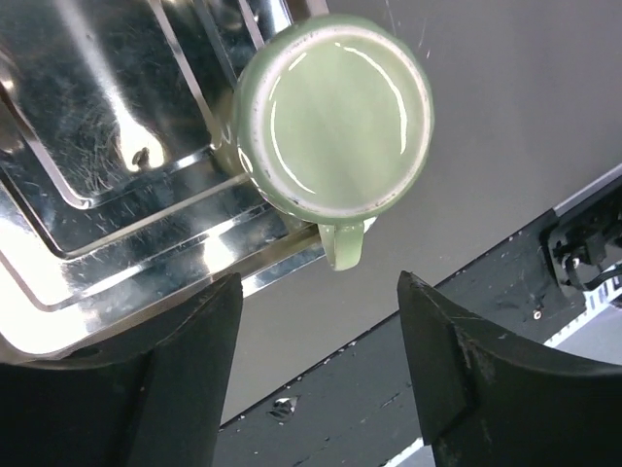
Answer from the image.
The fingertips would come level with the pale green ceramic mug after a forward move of 0.05 m.
